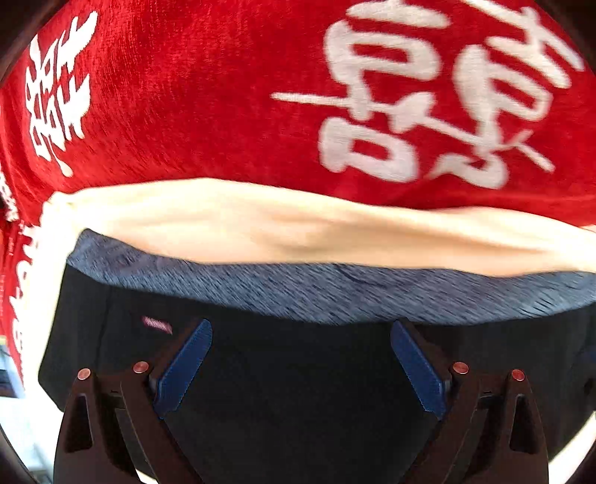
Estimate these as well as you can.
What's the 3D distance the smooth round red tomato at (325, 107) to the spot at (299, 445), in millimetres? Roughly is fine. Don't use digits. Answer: Not visible.
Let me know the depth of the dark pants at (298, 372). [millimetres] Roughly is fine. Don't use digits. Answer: One hundred thirty-three millimetres.
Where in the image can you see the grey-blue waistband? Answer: (335, 293)
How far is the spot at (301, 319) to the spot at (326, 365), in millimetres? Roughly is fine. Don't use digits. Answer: Thirty-four millimetres.
